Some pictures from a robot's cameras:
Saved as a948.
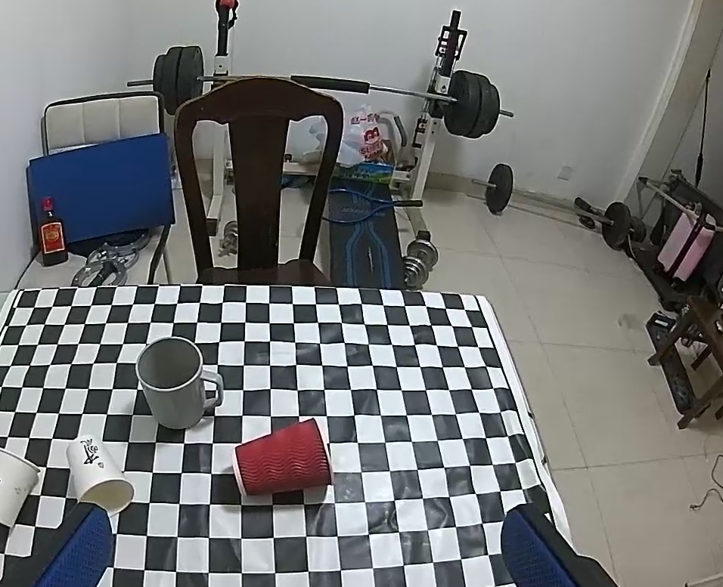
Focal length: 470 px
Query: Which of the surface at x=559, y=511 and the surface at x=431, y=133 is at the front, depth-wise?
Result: the surface at x=559, y=511
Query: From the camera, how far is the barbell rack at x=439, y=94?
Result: 2.00m
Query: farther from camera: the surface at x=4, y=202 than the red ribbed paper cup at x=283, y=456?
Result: yep
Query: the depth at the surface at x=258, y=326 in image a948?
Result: 0.73m
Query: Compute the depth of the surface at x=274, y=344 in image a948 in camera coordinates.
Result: 0.71m
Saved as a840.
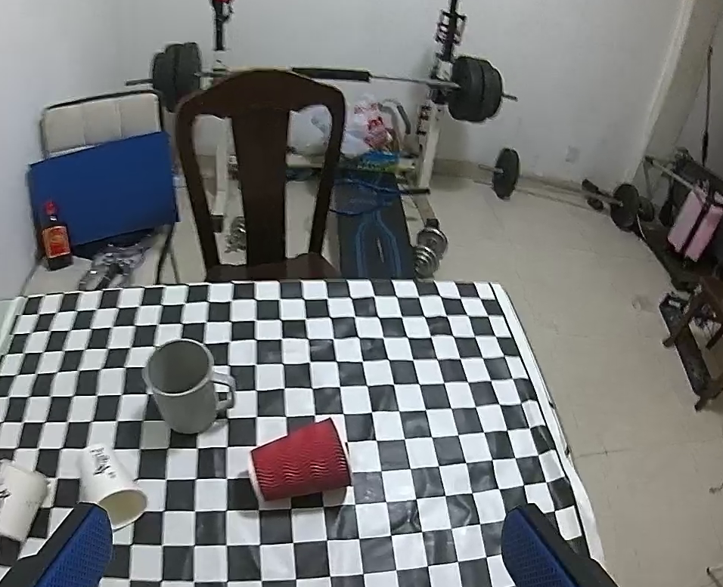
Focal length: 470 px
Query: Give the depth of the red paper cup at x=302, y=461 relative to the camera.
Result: 0.48m
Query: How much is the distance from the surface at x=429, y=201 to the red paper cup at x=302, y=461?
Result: 2.12m
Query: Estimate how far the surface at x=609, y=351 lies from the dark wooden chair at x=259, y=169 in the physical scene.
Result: 1.59m
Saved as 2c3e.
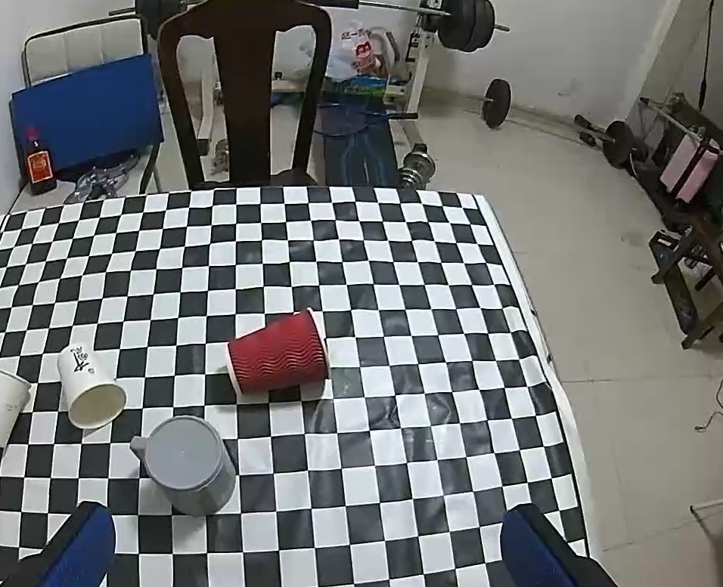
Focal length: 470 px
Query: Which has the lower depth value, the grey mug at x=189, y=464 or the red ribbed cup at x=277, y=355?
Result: the grey mug
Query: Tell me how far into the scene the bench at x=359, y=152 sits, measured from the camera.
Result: 1.84m
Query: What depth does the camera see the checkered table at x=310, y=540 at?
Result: 0.44m
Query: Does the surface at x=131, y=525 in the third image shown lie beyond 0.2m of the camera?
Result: yep
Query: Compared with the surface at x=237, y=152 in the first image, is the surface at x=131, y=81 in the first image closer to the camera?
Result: nope
